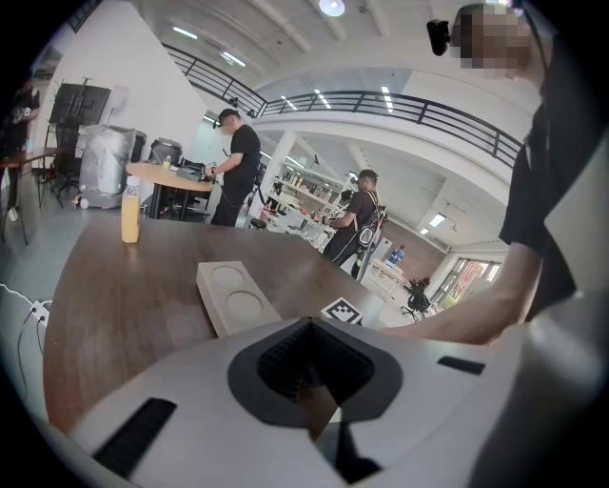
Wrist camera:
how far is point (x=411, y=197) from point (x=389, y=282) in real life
approximately 284.5 cm
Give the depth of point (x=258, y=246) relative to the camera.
approximately 68.0 cm
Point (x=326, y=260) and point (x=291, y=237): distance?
approximately 30.4 cm
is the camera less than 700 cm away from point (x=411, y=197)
yes
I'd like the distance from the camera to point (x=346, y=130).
approximately 208.1 cm
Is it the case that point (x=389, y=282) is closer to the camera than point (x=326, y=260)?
no
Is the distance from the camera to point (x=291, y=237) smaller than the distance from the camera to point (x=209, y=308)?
no
